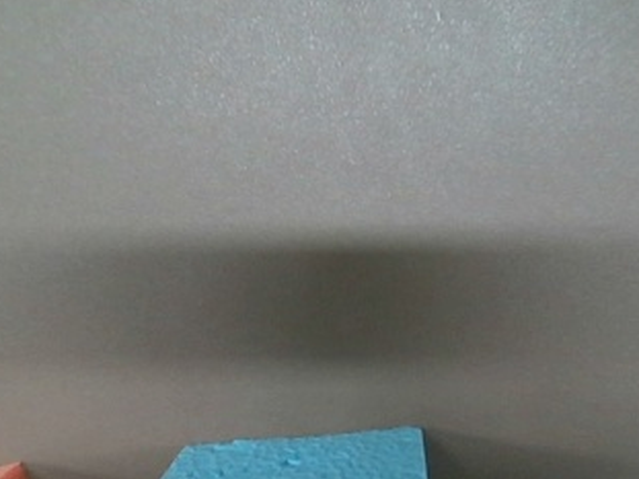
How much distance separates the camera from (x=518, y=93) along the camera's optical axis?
0.589ft

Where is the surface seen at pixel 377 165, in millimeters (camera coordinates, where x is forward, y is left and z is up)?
(183, -13, 16)

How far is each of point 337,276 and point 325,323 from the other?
0.01 metres

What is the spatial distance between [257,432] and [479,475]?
0.181 ft

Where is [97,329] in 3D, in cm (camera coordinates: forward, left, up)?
(19.2, 5.3, -2.2)

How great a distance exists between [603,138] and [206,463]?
0.12 meters

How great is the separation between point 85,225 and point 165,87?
1.46 inches

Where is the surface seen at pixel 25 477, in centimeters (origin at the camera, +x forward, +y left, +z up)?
(19.7, 7.4, -6.0)

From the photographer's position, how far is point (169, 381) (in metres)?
0.19

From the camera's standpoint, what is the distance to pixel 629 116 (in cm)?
17.8

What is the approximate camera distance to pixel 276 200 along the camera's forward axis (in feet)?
0.61

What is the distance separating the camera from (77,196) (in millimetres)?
189

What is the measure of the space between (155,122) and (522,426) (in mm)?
112

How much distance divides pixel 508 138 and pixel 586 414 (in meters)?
0.07

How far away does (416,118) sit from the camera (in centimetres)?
18.2

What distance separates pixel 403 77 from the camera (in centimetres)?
18.1

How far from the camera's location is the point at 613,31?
6.96 inches

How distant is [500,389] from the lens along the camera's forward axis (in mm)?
186
